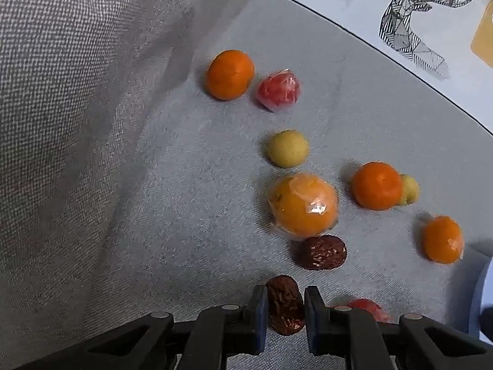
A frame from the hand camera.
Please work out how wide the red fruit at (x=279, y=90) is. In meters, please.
0.033 m
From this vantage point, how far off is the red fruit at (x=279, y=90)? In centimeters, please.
22.0 cm
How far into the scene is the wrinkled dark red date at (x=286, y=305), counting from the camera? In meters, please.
0.148 m
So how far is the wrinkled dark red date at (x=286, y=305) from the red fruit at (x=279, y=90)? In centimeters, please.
15.0 cm
